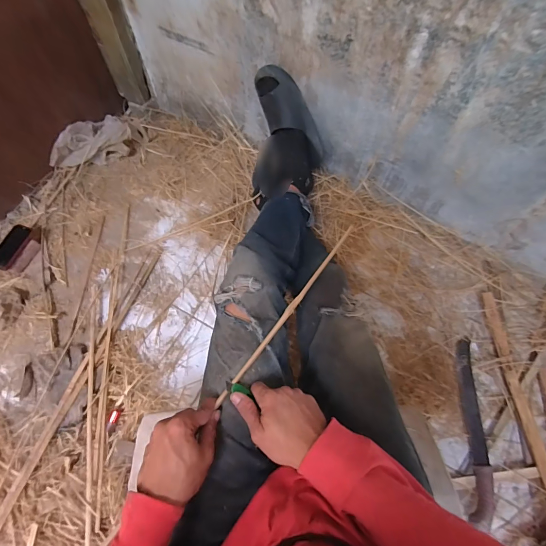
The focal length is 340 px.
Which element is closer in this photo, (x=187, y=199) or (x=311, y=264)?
(x=311, y=264)

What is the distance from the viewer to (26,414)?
2.635 feet

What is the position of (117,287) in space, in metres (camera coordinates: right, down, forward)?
(-0.433, 0.041, 0.938)

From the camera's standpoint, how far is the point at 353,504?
0.387 m

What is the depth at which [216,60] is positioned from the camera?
966 mm

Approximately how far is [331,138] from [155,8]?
59.7cm

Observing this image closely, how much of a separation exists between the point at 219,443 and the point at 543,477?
2.395 feet

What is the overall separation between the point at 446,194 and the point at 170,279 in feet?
2.643

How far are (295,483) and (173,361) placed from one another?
513 millimetres

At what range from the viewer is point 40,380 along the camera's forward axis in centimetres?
82.5

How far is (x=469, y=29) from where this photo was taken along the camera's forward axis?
0.621 m

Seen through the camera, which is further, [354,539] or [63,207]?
[63,207]

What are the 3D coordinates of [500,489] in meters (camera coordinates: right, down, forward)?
(0.509, 0.486, 0.756)

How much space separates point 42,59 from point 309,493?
1235mm

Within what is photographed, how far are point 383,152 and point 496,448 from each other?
2.554 feet

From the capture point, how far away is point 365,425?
50.6 cm

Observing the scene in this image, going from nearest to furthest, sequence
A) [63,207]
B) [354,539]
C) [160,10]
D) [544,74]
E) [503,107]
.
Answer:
[354,539], [544,74], [503,107], [160,10], [63,207]

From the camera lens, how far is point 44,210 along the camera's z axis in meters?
1.052

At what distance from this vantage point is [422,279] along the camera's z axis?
95.3 centimetres

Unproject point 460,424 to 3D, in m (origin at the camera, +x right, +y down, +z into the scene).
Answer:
(0.442, 0.358, 0.796)

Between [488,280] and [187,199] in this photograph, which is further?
[187,199]

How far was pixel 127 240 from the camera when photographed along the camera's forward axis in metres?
1.009

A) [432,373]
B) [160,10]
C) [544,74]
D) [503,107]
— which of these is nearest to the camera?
[544,74]
